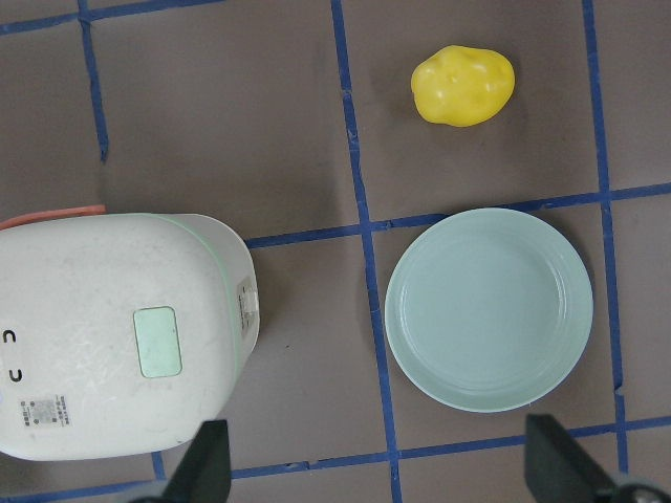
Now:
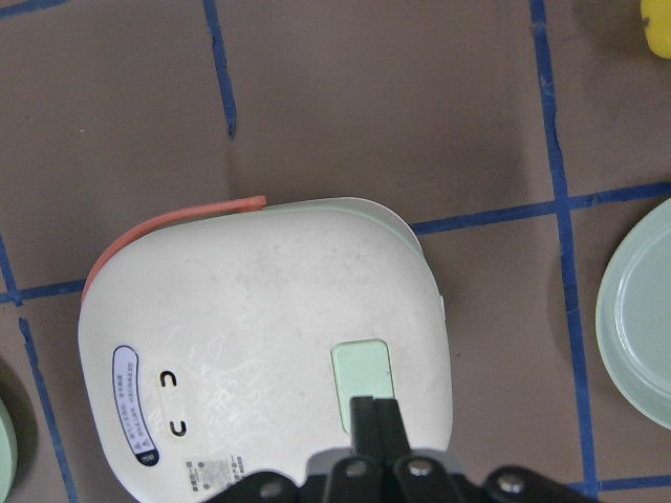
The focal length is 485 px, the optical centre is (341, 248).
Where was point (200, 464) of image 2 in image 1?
[32, 403]
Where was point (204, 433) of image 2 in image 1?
[36, 378]
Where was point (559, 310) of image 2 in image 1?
[364, 310]
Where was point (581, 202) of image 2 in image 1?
[379, 226]
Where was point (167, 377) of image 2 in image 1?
[8, 335]
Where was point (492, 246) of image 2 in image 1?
[313, 258]
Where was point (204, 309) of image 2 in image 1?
[39, 283]
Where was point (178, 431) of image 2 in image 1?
[15, 377]
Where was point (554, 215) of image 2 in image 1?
[359, 235]
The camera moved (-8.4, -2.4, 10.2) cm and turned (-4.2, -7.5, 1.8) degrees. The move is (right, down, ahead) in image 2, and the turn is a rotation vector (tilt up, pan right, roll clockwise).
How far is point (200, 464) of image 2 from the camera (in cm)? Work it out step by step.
In image 1: (32, 403)
Lens distortion: small
With the camera's turn undone = (32, 403) rotated by (4.2, 7.5, -1.8) degrees = (124, 363)
Disparity in y = 363 - 464 = -101 px
Pixels from centre = 363 - 248 = 115 px
Depth = (focal length × move down - pixels from centre × move ahead) / disparity = (485 × (-2.4) - 115 × 10.2) / (-101) = (-1164 - 1173) / (-101) = -2337 / (-101) = 23.1 cm
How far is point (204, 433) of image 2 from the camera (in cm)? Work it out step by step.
In image 1: (36, 378)
Lens distortion: small
With the camera's turn undone = (36, 378) rotated by (4.2, 7.5, -1.8) degrees = (126, 341)
Disparity in y = 341 - 433 = -92 px
Pixels from centre = 341 - 248 = 93 px
Depth = (focal length × move down - pixels from centre × move ahead) / disparity = (485 × (-2.4) - 93 × 10.2) / (-92) = (-1164 - 948.6) / (-92) = -2112.6 / (-92) = 23.0 cm
